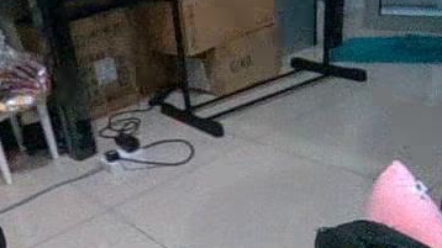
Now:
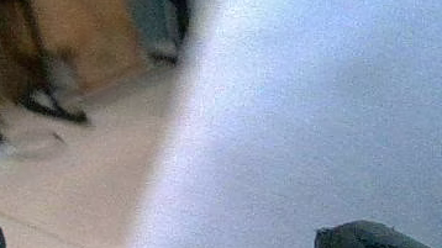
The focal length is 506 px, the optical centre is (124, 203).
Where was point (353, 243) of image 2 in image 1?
on the gripper
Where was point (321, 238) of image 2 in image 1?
on the gripper
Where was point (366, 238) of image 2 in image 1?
on the gripper
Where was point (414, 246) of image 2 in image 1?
on the gripper
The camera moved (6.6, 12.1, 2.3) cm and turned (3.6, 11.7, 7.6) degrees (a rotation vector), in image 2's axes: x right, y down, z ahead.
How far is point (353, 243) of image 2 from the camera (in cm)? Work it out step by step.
Match in image 1: it moves with the camera, so can't triangulate
Estimated depth ≈ 8.8 cm
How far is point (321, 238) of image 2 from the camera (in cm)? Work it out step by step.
Match in image 1: it moves with the camera, so can't triangulate
Estimated depth ≈ 10.4 cm
